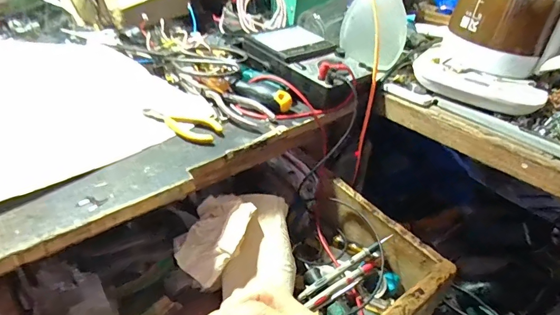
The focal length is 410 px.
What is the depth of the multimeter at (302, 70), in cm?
57.7
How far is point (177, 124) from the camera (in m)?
0.46
